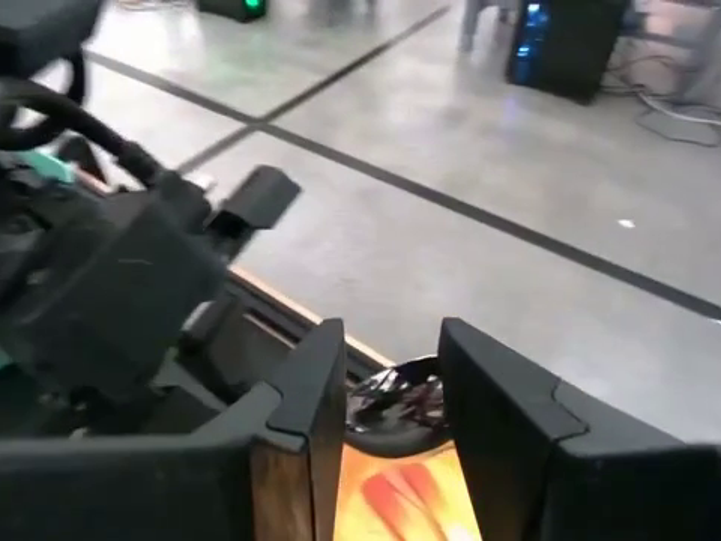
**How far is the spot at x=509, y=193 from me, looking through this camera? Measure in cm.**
Around 191 cm.

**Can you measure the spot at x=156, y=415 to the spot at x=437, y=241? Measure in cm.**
Around 158 cm.

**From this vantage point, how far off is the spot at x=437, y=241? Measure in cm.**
Around 171 cm.

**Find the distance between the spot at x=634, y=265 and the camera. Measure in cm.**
Around 165 cm.

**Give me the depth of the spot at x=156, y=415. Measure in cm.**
Around 17 cm.

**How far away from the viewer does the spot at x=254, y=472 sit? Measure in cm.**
Around 3 cm.

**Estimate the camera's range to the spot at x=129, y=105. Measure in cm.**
Around 232 cm.

